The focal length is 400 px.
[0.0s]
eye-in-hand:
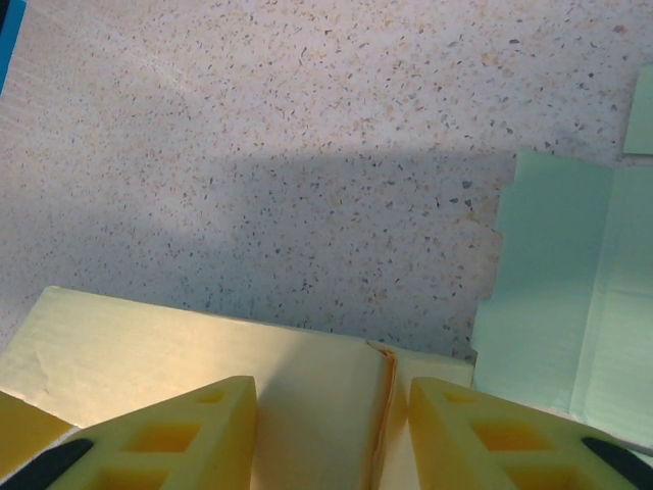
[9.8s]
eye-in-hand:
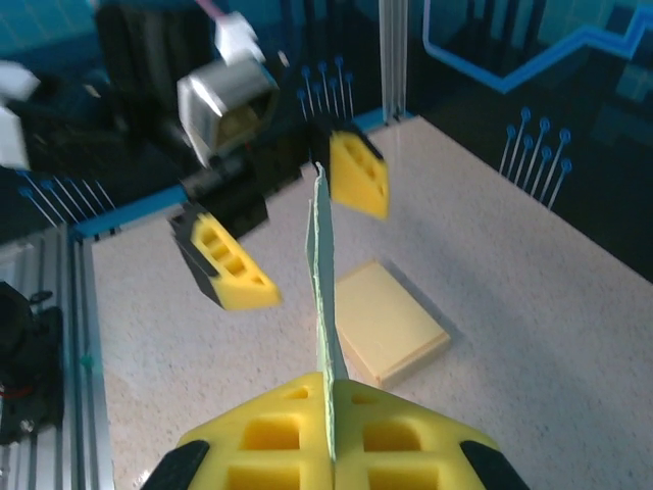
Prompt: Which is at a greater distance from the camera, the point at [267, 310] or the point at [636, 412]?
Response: the point at [267, 310]

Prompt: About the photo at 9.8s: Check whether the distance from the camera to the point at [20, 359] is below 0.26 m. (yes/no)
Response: no

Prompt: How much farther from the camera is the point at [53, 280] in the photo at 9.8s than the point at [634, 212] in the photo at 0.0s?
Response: 0.518 m

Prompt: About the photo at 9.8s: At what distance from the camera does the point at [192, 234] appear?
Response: roughly 0.229 m

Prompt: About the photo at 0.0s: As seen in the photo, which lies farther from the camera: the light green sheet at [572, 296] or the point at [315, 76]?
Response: the point at [315, 76]

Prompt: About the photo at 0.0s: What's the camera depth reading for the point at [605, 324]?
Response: roughly 0.146 m

